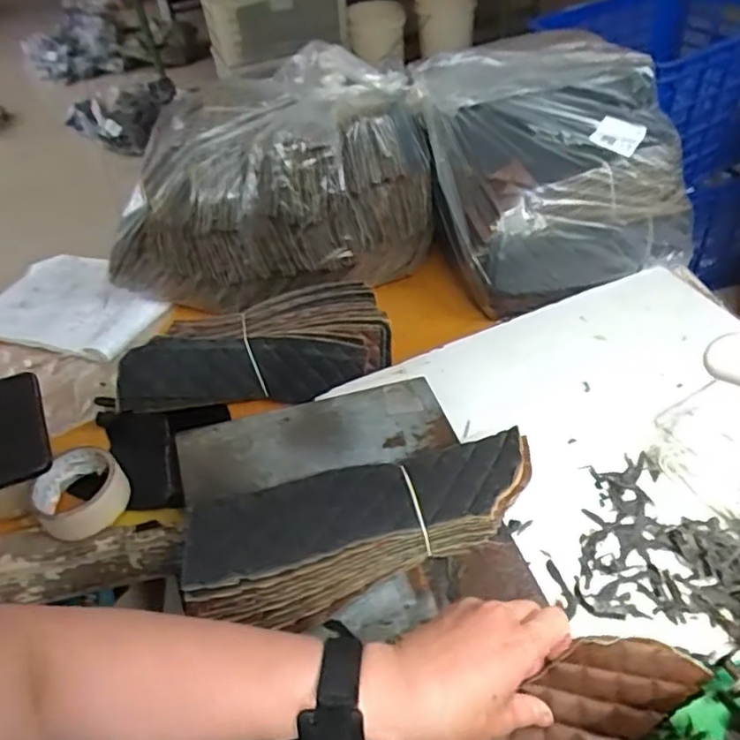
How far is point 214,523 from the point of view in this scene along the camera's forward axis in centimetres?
49.1

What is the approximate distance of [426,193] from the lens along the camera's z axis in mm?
766

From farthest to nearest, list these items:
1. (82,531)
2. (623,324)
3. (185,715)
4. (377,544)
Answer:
(623,324) > (82,531) > (377,544) > (185,715)

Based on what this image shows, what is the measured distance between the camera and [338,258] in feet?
2.501

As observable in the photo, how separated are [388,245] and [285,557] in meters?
0.444

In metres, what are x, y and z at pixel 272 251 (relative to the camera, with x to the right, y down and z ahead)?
(-0.116, -0.141, 0.758)

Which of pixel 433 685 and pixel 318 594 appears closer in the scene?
pixel 433 685

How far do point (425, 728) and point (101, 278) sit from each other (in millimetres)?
763

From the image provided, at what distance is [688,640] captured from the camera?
45.9 cm

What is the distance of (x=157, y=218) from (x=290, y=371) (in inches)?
9.36

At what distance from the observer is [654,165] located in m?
0.722

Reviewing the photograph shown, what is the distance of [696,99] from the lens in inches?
55.62

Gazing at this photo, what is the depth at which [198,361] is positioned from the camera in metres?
0.677

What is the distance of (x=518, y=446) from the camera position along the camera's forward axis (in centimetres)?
50.5

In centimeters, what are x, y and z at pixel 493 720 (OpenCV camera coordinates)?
(6.7, 19.2, 34.9)

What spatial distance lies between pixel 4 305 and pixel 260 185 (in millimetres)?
474

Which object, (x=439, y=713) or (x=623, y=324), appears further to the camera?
(x=623, y=324)

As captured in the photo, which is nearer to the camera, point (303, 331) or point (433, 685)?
point (433, 685)

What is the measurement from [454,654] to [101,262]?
81.0 cm

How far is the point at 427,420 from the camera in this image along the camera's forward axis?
2.000 ft

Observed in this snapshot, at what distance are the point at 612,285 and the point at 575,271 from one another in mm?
48

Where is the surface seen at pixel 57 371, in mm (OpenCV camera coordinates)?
(-395, 2, 807)

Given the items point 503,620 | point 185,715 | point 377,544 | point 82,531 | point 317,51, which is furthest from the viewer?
point 317,51
